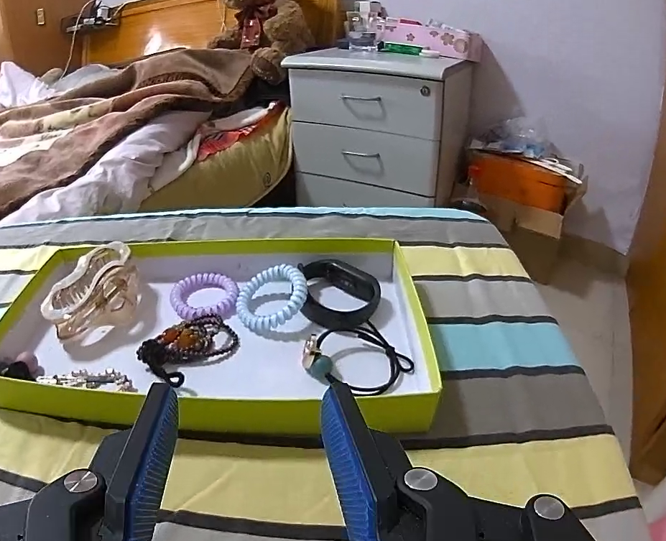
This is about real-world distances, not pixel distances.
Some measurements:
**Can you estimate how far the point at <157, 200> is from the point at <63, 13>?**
From the point at <63, 13> to the point at <157, 200> it is 1.727 m.

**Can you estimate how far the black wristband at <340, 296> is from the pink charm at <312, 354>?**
From the pink charm at <312, 354> to the black wristband at <340, 296> it is 0.077 m.

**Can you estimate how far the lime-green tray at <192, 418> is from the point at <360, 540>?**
From the point at <360, 540> to the lime-green tray at <192, 418> it is 0.155 m.

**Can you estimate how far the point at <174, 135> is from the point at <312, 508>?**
From the point at <312, 508> to the point at <174, 135> it is 0.870 m.

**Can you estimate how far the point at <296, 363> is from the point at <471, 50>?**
From the point at <471, 50> to the point at <296, 363> it is 1.152 m.

